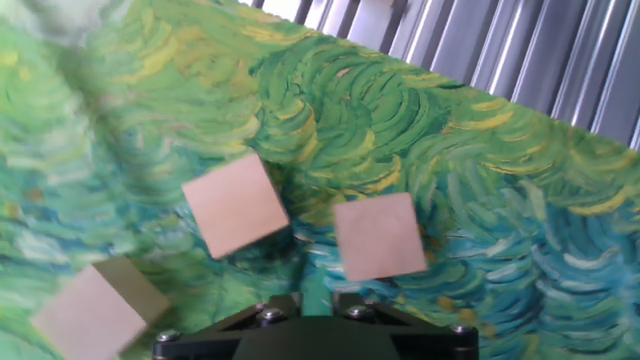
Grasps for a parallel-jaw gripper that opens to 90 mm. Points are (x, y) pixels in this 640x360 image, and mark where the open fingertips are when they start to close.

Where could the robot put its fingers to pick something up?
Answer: [[322, 243], [422, 226]]

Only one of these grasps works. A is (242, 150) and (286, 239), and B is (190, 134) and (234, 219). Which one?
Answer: A

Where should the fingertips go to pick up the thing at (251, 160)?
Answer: [[192, 227], [288, 184]]

